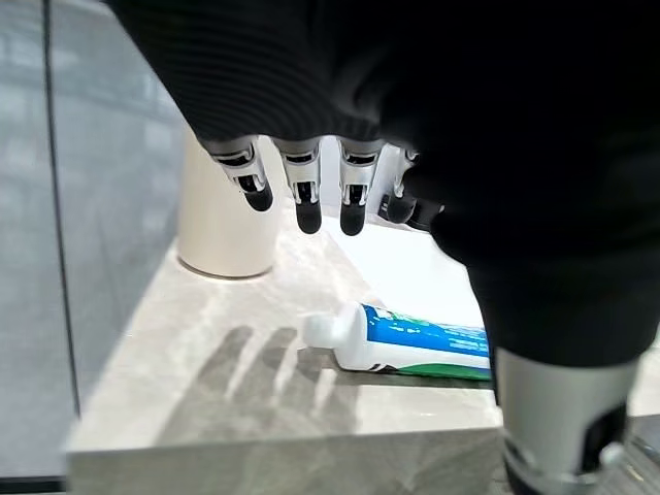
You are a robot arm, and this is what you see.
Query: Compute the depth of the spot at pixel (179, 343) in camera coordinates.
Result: 0.19 meters
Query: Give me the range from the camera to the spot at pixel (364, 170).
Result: 0.14 meters
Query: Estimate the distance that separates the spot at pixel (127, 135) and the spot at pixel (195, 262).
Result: 0.34 meters
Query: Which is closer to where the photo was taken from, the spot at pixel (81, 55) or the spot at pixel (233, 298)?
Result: the spot at pixel (233, 298)
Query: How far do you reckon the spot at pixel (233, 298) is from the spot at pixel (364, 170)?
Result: 0.16 meters
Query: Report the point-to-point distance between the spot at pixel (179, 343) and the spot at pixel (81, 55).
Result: 0.48 meters
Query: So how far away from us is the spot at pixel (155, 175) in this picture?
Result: 0.51 meters
